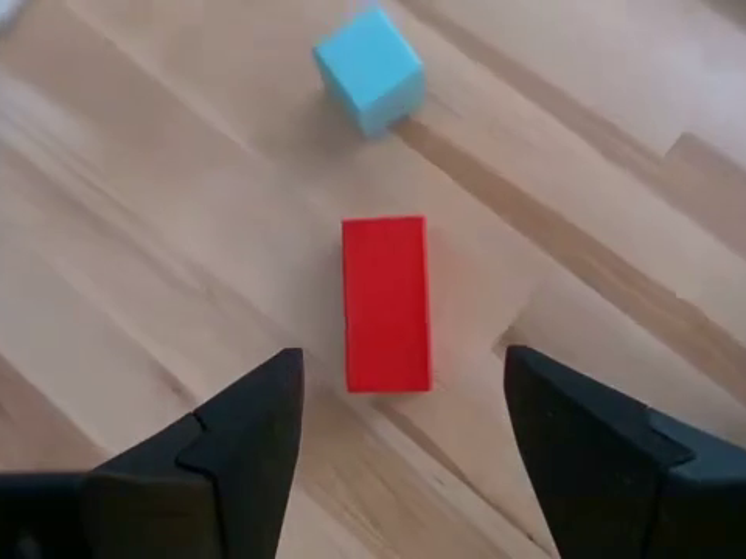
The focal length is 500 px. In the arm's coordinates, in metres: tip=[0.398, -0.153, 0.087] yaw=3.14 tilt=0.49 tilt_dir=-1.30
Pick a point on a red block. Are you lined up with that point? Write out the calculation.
Red block: at (386, 303)
Spot straight below the gripper: (420, 355)
Error right in the image ≈ -0.012 m
Error up in the image ≈ 0.018 m
Image right, in the arm's axes = (cos(yaw), sin(yaw)) = (cos(3.14), sin(3.14)) = (-1.000, 0.002)
Image up, in the arm's axes = (-sin(yaw), cos(yaw)) = (-0.002, -1.000)
Move = error right * image right + error up * image up = -0.012 * (-1.000, 0.002) + 0.018 * (-0.002, -1.000) = (0.012, -0.018) m
Goal = tip + move = (0.398, -0.153) + (0.012, -0.018) = (0.410, -0.171) m
Distance to move = sqrt(0.012^2 + (-0.018)^2) = 0.022 m
Lined up (within 0.02 m)? 0.022 >= 0.02, so no
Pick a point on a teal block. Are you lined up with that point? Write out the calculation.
Teal block: at (369, 70)
Spot straight below the gripper: (420, 355)
Error right in the image ≈ -0.017 m
Error up in the image ≈ 0.101 m
Image right, in the arm's axes = (cos(yaw), sin(yaw)) = (cos(3.14), sin(3.14)) = (-1.000, 0.002)
Image up, in the arm's axes = (-sin(yaw), cos(yaw)) = (-0.002, -1.000)
Move = error right * image right + error up * image up = -0.017 * (-1.000, 0.002) + 0.101 * (-0.002, -1.000) = (0.017, -0.101) m
Goal = tip + move = (0.398, -0.153) + (0.017, -0.101) = (0.415, -0.254) m
Distance to move = sqrt(0.017^2 + (-0.101)^2) = 0.102 m
Lined up (within 0.02 m)? 0.102 >= 0.02, so no
